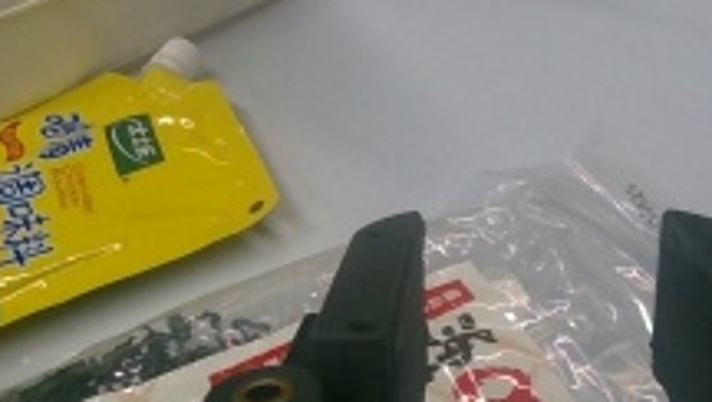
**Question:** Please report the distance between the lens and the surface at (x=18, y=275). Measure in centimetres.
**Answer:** approximately 27.4 centimetres

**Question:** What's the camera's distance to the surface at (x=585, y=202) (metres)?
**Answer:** approximately 0.260 metres

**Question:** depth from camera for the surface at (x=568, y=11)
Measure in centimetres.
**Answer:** approximately 36.4 centimetres

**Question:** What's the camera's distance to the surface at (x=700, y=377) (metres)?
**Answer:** approximately 0.077 metres

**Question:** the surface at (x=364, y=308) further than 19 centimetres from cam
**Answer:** nope

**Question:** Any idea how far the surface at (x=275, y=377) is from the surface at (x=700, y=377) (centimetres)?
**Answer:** approximately 4.7 centimetres

